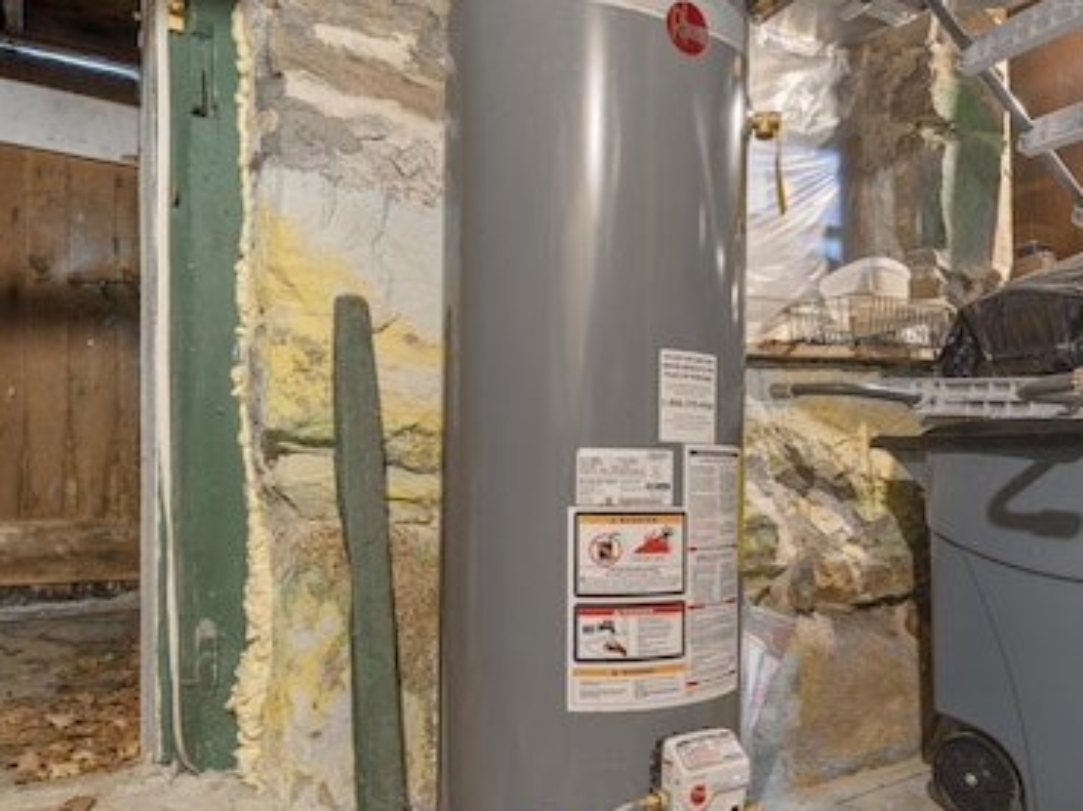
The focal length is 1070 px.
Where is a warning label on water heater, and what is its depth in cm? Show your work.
Location: (657, 589)
Edge pixels: (630, 709), (689, 446)
Size in the image = sqrt((689 - 630)**2 + (709 - 446)**2) = 270 px
Real size ~ 38.1 cm
Distance = focal length * real size / size in the image = 1070 * 38.1 / 270 = 151.0 cm
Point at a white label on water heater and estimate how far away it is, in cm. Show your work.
Location: (712, 569)
Edge pixels: (712, 446), (712, 695)
Size in the image = 695 - 446 = 249 px
Real size ~ 36.5 cm
Distance = focal length * real size / size in the image = 1070 * 36.5 / 249 = 156.8 cm
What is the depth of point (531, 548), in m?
1.51
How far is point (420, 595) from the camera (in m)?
1.84
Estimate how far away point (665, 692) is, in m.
1.52
